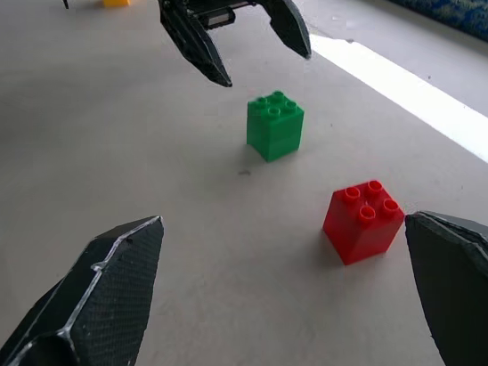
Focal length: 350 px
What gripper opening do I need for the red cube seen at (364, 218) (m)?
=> I'd put it at 0.048m.
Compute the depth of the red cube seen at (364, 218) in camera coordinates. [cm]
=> 19.0cm.
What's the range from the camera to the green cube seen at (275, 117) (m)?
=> About 0.249m.
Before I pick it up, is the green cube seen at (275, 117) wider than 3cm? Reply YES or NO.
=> YES
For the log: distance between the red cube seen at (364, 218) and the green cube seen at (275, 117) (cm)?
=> 9.9cm
